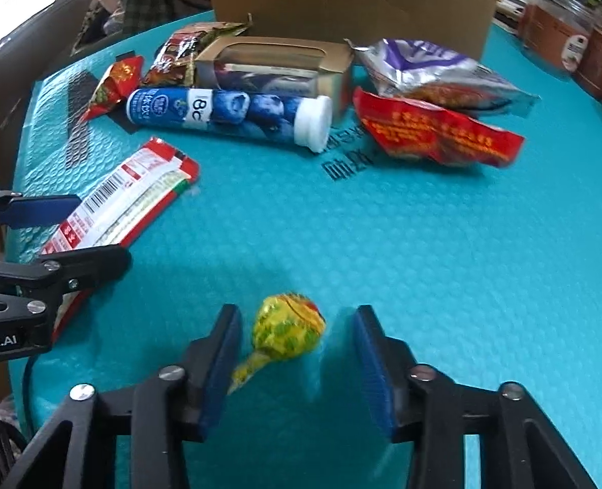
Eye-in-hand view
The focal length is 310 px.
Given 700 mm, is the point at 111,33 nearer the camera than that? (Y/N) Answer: N.
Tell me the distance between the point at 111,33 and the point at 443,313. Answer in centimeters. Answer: 170.2 cm.
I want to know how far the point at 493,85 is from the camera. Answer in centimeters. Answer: 12.6 cm.
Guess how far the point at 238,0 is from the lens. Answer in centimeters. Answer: 19.5 cm.
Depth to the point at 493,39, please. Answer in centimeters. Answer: 28.2 cm.
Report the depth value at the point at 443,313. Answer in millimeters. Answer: 129 mm.
